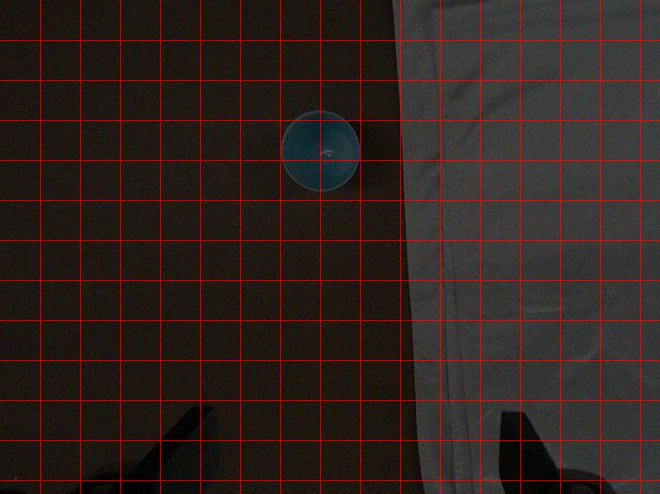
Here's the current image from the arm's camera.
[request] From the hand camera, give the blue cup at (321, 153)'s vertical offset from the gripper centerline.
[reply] Up by 0.139 meters
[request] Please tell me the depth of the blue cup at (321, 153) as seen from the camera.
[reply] 0.543 meters
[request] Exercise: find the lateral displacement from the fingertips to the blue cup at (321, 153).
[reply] Left by 0.067 meters
